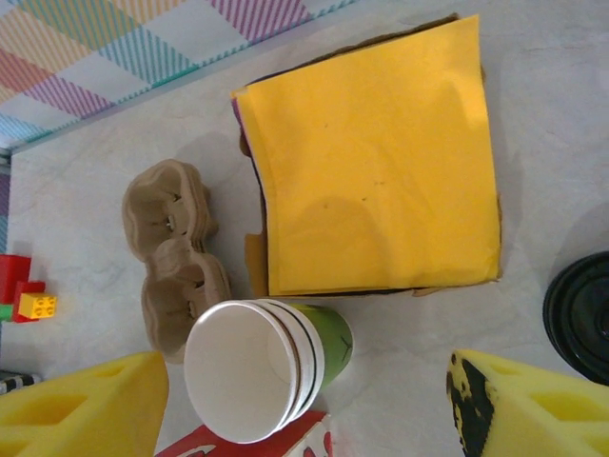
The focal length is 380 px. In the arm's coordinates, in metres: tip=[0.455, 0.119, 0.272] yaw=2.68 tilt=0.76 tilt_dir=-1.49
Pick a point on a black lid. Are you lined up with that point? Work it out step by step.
Black lid: at (576, 304)
Spot straight below the gripper: (437, 315)
Gap right in the image ≈ 0.093 m
Gap up in the image ≈ 0.011 m
Image right, in the arm's axes = (cos(yaw), sin(yaw)) = (cos(2.68), sin(2.68)) = (-0.895, 0.445)
Image up, in the arm's axes = (-sin(yaw), cos(yaw)) = (-0.445, -0.895)
Move = gap right × image right + gap up × image up = 0.093 × (-0.895, 0.445) + 0.011 × (-0.445, -0.895) = (-0.088, 0.032) m
New position = tip + move = (0.455, 0.119) + (-0.088, 0.032) = (0.367, 0.151) m
Distance to move = √((-0.088)² + 0.032²) = 0.094 m
Lined up (within 0.02 m)? 0.094 ≥ 0.02, so no
